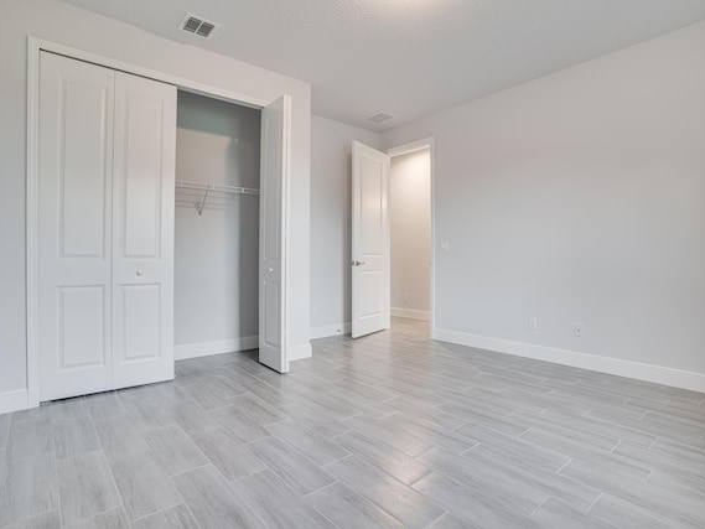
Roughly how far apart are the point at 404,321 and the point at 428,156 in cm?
287

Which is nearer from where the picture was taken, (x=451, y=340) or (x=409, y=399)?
(x=409, y=399)

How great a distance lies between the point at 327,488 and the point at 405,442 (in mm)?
588

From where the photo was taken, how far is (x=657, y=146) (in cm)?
311

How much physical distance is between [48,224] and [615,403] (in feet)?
13.8

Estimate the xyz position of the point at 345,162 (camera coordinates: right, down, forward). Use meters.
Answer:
(-0.10, -1.42, 5.23)

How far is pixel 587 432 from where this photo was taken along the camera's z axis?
2214mm

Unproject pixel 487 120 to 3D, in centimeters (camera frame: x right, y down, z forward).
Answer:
(155, -165, 428)

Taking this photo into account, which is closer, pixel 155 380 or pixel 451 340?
pixel 155 380

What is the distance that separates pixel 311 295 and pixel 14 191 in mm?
3075

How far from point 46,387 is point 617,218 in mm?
4707

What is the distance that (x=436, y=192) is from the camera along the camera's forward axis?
15.8 feet

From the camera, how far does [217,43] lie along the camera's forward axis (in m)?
3.20

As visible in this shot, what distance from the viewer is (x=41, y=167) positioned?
258 cm

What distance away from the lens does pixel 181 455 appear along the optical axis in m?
1.95

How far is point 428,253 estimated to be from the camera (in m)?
6.55

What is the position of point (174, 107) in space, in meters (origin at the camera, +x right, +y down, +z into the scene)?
(-1.49, -1.31, 3.13)

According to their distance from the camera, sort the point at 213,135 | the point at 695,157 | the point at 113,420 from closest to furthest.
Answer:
the point at 113,420, the point at 695,157, the point at 213,135

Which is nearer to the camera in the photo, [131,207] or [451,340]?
[131,207]

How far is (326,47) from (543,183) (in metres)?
2.49

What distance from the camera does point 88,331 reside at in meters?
2.75

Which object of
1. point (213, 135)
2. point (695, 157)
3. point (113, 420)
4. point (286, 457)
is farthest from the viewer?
point (213, 135)

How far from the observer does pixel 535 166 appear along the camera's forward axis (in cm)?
389
